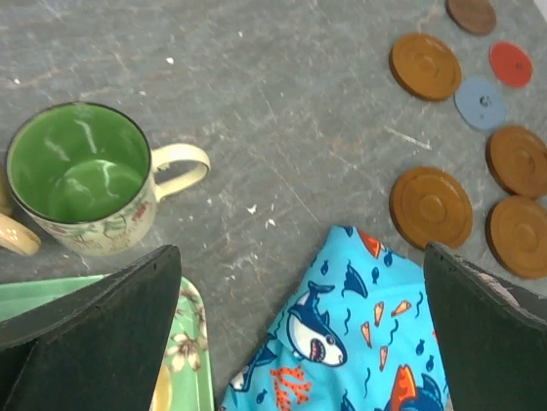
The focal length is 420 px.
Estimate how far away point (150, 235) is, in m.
0.419
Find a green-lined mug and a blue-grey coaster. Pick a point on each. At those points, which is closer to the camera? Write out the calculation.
Green-lined mug: pixel (84, 162), depth ≈ 39.4 cm
Blue-grey coaster: pixel (479, 101), depth ≈ 60.8 cm
Comparison: 39.4 < 60.8
Closer to the camera: green-lined mug
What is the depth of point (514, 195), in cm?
56.4
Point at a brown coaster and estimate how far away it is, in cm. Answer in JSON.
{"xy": [429, 205], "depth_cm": 51.5}
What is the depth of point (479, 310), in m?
0.100
